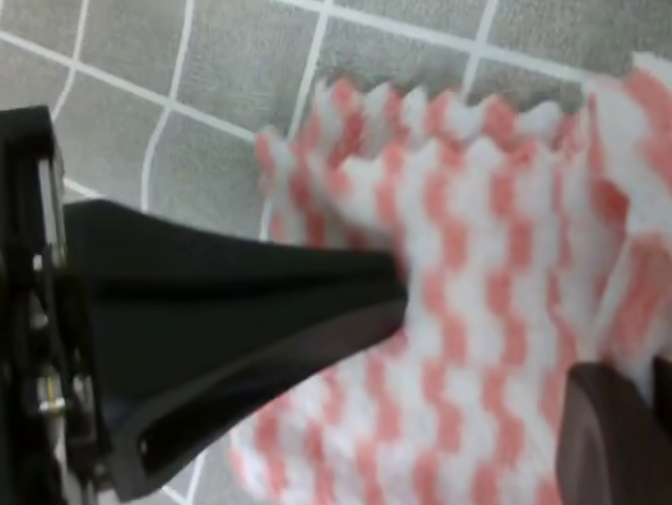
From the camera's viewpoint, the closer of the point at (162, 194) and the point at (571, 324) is the point at (571, 324).
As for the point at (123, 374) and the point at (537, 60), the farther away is the point at (537, 60).
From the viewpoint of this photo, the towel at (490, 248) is 0.16 m away.
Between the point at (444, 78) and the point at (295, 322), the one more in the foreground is the point at (295, 322).
